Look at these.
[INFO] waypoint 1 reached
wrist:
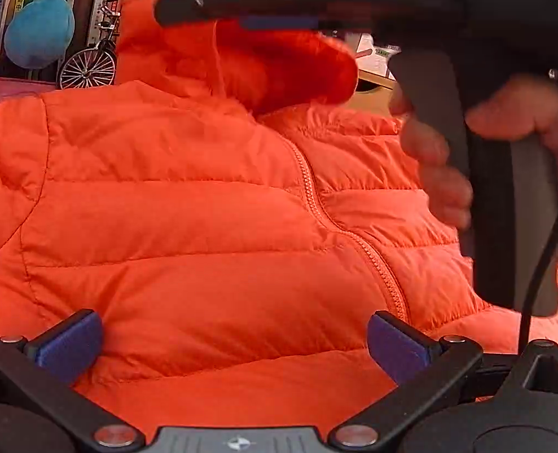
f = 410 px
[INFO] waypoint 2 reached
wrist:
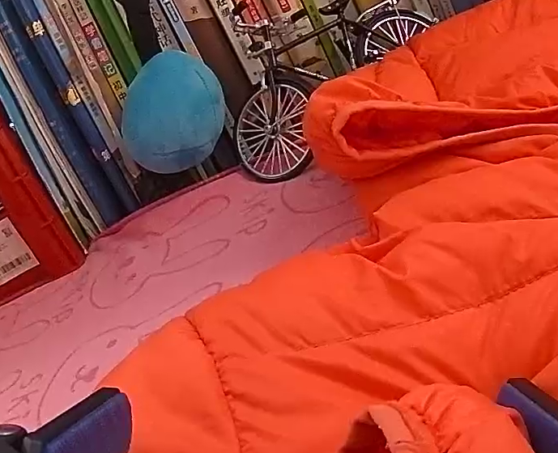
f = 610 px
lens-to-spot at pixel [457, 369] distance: 15.0cm
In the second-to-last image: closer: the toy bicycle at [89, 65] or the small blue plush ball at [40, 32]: The small blue plush ball
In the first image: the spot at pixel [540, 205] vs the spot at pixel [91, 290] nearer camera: The spot at pixel [540, 205]
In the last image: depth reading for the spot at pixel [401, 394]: 14.8cm
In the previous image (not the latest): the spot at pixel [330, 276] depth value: 18.7cm
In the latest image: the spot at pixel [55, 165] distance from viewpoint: 39.5cm
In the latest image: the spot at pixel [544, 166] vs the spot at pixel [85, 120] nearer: The spot at pixel [544, 166]
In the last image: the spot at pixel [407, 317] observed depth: 16.4cm
